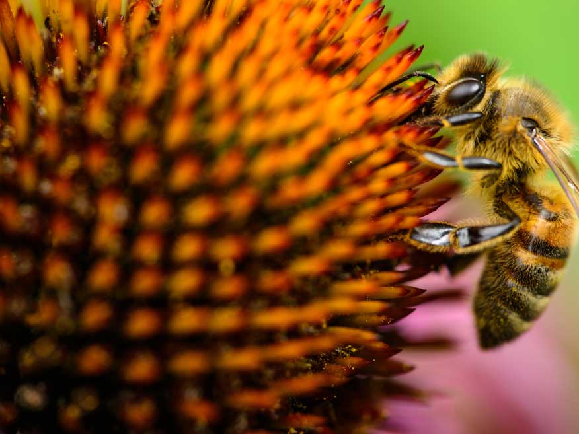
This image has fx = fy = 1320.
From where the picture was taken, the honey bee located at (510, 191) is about 6 cm away.
